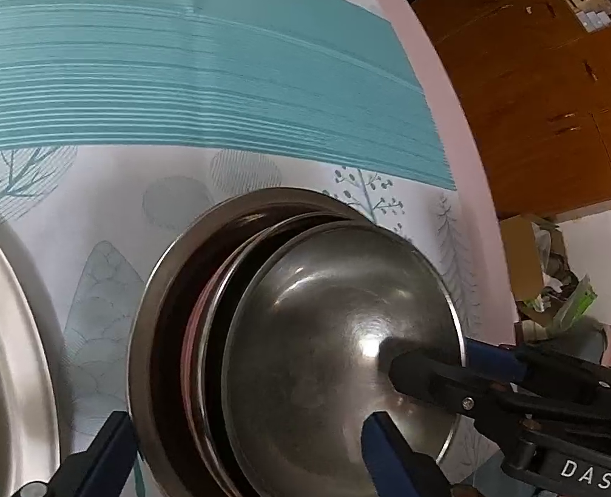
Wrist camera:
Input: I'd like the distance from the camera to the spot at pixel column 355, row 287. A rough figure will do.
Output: roughly 14 cm
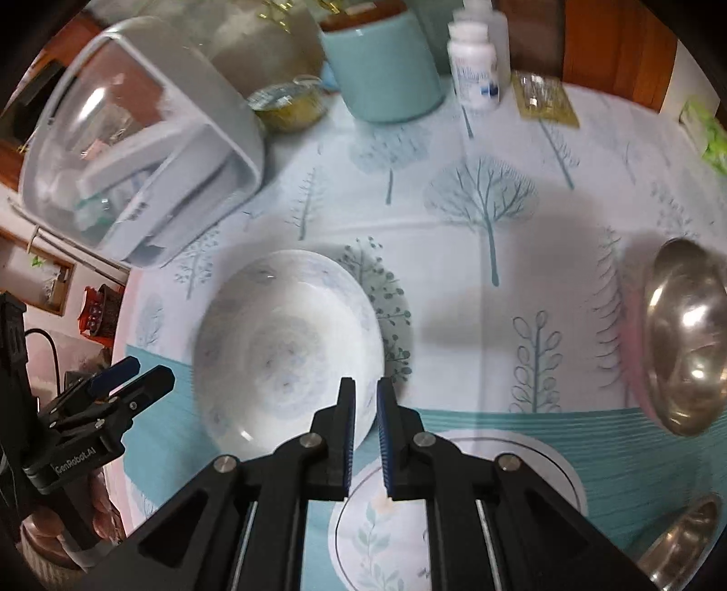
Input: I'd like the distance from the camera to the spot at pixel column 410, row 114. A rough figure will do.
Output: roughly 24 cm
